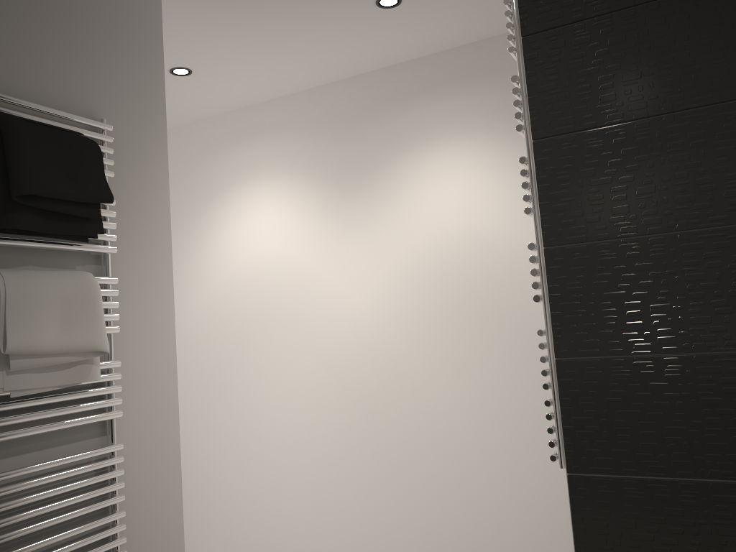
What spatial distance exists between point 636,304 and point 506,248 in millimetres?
1378

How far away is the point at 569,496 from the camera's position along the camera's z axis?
155 centimetres

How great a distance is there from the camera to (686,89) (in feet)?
4.87

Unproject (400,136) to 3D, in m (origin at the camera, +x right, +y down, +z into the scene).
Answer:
(0.16, -0.59, 3.17)

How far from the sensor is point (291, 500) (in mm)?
3347

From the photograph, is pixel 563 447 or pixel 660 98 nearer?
pixel 660 98

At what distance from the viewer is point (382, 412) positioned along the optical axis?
313 centimetres

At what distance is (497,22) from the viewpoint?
111 inches

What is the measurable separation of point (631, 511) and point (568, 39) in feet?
3.80

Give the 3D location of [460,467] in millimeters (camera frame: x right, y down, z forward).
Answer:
(424, 975, 2922)

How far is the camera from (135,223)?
1959 mm

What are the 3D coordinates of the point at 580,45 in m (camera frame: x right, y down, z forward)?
(0.54, -0.53, 1.60)

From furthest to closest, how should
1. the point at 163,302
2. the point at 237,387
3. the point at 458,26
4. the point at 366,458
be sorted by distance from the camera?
1. the point at 237,387
2. the point at 366,458
3. the point at 458,26
4. the point at 163,302

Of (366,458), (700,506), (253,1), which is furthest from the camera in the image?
(366,458)

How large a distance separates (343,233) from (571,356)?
1865mm

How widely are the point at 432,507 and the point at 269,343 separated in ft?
3.92

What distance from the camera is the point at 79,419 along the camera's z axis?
5.46 feet

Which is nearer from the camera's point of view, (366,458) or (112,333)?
(112,333)

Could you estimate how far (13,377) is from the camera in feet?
4.90

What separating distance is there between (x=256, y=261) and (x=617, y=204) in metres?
2.35

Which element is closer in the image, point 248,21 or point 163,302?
point 163,302

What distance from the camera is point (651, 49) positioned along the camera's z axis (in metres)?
1.53

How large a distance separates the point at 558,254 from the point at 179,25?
1890 mm
